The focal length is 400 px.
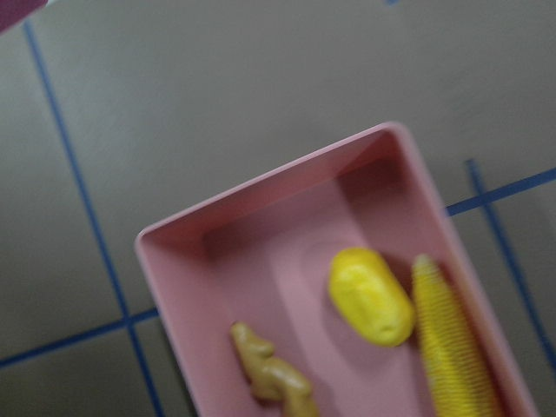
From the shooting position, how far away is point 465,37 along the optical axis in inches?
14.73

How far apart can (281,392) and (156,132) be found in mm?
306

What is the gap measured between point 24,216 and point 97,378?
22.0 cm

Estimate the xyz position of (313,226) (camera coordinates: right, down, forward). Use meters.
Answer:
(0.035, 0.016, 0.409)

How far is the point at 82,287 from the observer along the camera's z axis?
0.484 m

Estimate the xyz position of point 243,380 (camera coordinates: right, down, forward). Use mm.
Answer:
(-35, 169, 403)

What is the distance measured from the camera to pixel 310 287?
0.409 m

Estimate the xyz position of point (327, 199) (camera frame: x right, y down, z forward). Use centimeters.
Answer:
(4.9, -1.2, 40.5)

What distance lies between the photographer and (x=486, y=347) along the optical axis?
333 mm

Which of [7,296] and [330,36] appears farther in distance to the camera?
[7,296]

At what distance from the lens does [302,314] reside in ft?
1.348

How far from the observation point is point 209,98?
44.0cm

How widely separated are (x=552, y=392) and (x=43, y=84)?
2.089 ft

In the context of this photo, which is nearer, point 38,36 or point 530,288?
point 530,288

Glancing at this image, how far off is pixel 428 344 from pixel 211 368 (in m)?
0.194

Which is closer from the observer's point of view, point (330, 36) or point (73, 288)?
point (330, 36)

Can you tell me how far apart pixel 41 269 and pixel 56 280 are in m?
0.026

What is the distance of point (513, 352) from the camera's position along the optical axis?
363 mm

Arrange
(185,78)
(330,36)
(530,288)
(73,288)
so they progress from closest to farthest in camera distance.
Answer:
(530,288) → (330,36) → (185,78) → (73,288)

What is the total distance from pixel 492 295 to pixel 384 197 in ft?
0.430

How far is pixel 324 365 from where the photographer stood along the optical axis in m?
0.405

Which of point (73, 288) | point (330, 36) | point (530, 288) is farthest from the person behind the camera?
point (73, 288)

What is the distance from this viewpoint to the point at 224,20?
436mm
